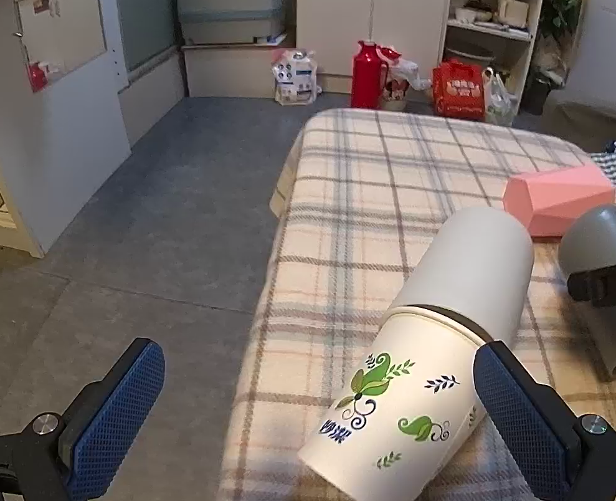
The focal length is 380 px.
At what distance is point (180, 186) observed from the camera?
1.251m

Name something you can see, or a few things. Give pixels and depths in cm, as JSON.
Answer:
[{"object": "red thermos", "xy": [368, 75], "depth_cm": 142.6}, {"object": "grey cup", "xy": [607, 238], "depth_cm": 19.7}]

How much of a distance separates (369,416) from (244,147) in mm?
1400

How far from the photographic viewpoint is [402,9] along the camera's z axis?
1468 mm

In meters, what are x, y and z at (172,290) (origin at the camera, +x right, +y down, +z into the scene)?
(-0.342, 0.101, 0.924)

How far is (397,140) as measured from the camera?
0.413 metres

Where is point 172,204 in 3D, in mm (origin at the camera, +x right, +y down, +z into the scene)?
(-435, -146, 1175)

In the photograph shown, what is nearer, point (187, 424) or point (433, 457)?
point (433, 457)

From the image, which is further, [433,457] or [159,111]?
[159,111]

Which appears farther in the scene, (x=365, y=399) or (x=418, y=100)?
(x=418, y=100)

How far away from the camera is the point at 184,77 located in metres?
1.772

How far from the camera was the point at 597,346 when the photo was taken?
20.0 cm

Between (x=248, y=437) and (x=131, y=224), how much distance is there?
1.070 m

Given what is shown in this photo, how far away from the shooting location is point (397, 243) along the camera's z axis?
29.3 centimetres

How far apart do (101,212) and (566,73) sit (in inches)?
93.77

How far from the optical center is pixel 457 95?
5.033 feet

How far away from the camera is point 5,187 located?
2.617 ft

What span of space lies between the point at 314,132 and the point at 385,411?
1.136 ft
